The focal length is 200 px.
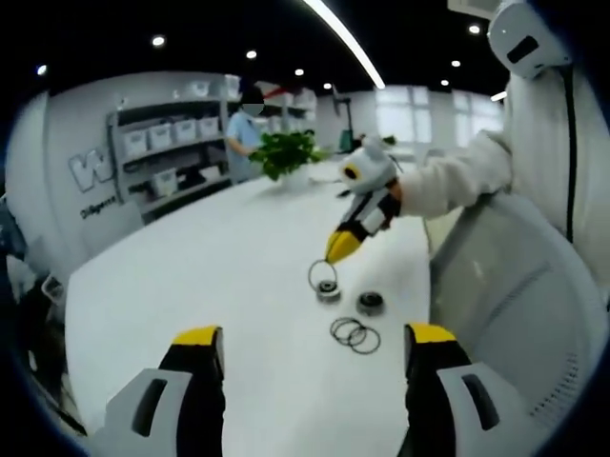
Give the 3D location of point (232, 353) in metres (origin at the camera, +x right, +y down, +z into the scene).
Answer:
(-0.106, 0.164, 0.227)

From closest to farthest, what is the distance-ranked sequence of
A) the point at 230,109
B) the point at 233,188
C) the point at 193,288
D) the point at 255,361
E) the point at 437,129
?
the point at 255,361, the point at 193,288, the point at 233,188, the point at 230,109, the point at 437,129

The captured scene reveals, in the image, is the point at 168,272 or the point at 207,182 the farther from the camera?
the point at 207,182

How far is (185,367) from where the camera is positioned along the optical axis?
58mm

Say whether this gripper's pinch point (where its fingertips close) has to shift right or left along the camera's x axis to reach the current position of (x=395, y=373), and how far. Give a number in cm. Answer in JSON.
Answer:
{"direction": "right", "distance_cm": 9.7}

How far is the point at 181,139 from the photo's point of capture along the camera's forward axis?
5.670ft

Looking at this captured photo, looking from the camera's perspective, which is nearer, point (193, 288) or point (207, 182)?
point (193, 288)

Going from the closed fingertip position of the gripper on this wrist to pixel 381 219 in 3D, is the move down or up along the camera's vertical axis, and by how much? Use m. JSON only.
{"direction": "up", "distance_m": 0.078}

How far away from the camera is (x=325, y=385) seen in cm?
18.4

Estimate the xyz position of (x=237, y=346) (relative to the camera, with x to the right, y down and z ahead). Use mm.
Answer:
(-101, 158, 240)

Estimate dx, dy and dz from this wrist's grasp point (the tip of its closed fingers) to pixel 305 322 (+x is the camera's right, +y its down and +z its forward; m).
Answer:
(-0.010, 0.071, 0.161)

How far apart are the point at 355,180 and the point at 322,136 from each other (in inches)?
216.81

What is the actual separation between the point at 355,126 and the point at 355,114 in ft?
1.104

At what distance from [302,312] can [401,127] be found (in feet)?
17.723

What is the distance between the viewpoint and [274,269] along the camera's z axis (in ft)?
1.325

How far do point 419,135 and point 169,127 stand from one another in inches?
202.96

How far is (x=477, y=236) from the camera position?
26.6cm

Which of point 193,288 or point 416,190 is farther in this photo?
point 193,288

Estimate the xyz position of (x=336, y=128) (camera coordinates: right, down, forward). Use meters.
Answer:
(0.735, -2.839, 4.901)

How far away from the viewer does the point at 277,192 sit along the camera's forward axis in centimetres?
100.2

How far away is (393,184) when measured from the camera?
28.0 centimetres

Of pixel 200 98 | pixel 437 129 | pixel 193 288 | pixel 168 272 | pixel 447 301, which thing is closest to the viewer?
pixel 447 301

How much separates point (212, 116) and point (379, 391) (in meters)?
3.233

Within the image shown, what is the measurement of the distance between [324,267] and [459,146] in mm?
5466

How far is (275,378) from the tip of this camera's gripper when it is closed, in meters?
0.147

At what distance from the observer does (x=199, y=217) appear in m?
0.791

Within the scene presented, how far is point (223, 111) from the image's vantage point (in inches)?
82.71
